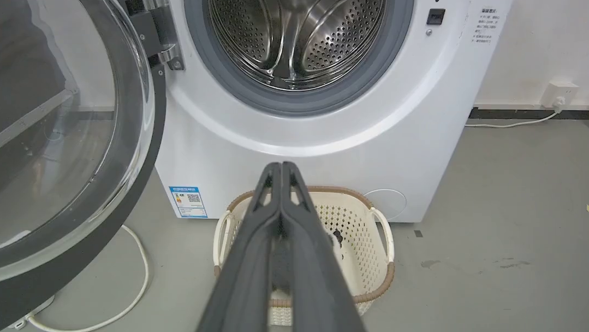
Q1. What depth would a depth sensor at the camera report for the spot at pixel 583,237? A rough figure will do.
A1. 0.64 metres

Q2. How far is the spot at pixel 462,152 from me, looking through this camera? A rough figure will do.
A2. 0.91 metres

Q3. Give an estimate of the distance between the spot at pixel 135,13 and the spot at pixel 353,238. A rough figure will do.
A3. 0.57 metres

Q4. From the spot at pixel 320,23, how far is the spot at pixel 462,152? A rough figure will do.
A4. 0.64 metres

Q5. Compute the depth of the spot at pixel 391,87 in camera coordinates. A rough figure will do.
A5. 0.46 metres

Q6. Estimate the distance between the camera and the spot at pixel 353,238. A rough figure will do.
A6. 0.60 metres

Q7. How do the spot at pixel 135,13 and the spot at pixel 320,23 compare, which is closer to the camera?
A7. the spot at pixel 135,13

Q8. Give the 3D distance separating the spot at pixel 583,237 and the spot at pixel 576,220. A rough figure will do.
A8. 0.05 metres

